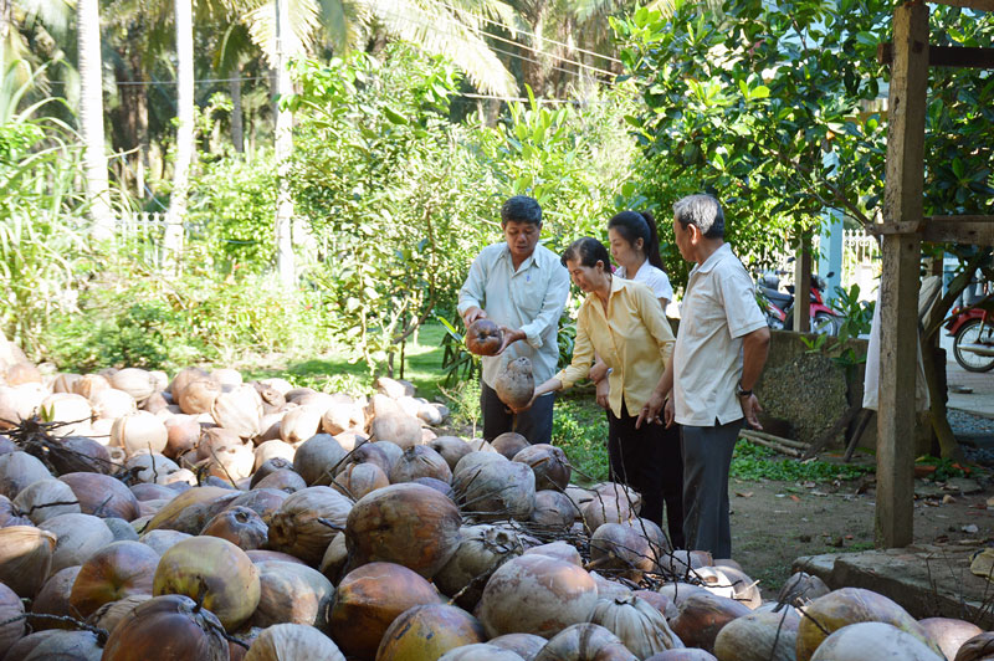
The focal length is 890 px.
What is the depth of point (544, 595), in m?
1.887
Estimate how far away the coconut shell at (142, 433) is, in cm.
497.3
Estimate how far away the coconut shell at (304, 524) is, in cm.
230.1
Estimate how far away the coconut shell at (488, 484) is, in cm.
268.8
